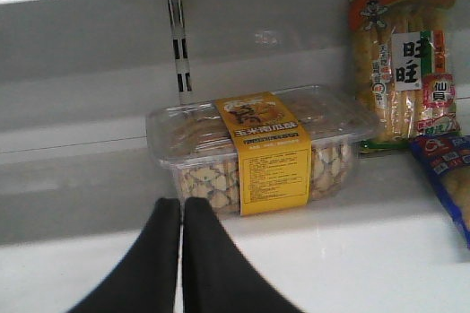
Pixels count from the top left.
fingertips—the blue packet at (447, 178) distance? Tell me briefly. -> About 0.432 m from the blue packet at (447, 178).
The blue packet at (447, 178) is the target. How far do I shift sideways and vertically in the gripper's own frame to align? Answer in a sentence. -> Move 0.271 m to the right and 0.150 m down.
